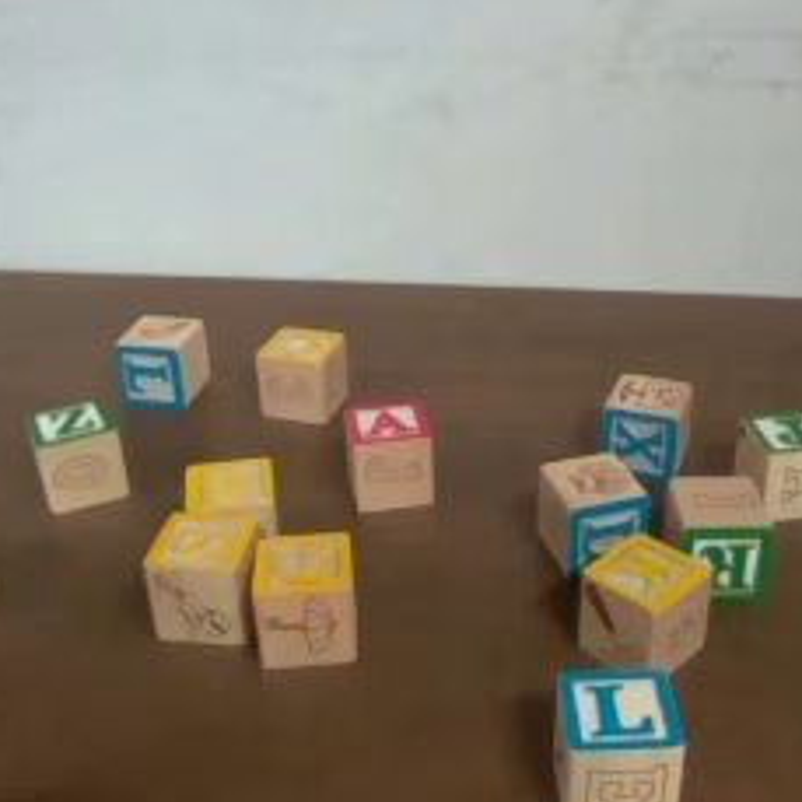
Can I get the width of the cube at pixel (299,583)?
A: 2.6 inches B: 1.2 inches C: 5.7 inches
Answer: B
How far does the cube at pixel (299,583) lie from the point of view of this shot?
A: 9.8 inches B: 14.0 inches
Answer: B
